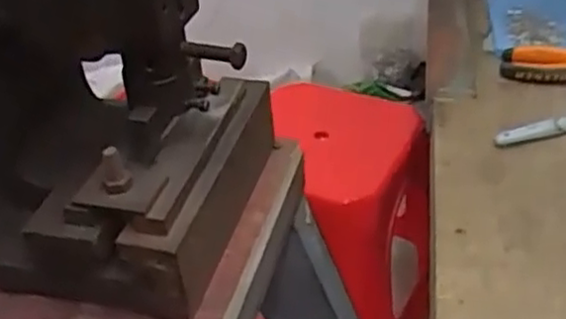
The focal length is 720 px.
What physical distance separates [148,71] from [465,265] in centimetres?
27.8

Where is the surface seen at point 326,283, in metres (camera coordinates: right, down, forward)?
(0.050, 0.142, 0.843)

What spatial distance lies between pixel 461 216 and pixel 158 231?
23.4 centimetres

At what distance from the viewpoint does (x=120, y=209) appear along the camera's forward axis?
530 millimetres

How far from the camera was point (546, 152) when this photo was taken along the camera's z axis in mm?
634

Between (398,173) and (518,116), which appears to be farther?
(398,173)

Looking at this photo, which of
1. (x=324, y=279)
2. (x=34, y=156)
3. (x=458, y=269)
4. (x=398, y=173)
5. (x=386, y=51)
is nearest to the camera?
(x=458, y=269)

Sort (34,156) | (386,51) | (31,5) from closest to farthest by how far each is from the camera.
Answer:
1. (31,5)
2. (34,156)
3. (386,51)

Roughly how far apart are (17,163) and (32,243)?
0.08 metres

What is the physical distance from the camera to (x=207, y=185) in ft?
1.88

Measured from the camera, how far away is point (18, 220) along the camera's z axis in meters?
0.64

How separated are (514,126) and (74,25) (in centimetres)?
39.5

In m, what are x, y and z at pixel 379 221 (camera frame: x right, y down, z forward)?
(0.142, 0.090, 1.055)

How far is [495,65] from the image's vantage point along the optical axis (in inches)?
29.05

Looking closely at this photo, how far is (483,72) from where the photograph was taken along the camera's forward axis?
733 mm

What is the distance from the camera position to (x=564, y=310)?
49.3cm

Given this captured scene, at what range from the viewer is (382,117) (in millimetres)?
1090

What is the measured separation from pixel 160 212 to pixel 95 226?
0.05 metres

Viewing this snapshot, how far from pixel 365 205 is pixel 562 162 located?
1.431ft

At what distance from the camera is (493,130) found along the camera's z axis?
0.65 meters

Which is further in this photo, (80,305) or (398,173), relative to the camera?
(398,173)

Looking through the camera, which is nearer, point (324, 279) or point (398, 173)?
point (324, 279)

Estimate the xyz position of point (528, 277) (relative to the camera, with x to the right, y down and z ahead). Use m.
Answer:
(0.178, 0.085, 0.520)
